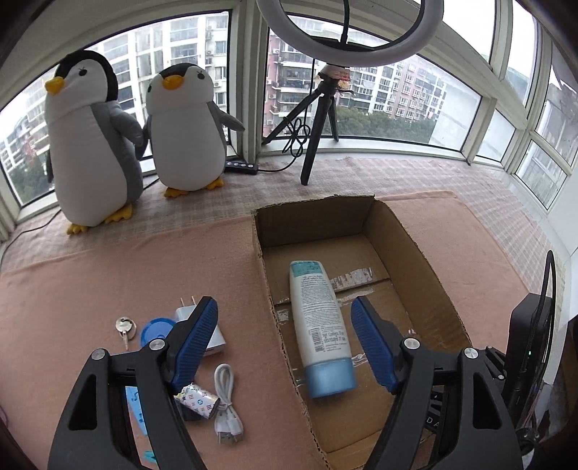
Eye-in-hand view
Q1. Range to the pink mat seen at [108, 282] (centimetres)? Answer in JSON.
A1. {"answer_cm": 21.5}

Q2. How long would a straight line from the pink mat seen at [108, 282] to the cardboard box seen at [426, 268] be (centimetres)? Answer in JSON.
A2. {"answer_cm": 37.7}

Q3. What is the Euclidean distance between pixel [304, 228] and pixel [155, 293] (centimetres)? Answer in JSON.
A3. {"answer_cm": 19.3}

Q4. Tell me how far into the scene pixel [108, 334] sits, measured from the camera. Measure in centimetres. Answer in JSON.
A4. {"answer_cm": 17.4}

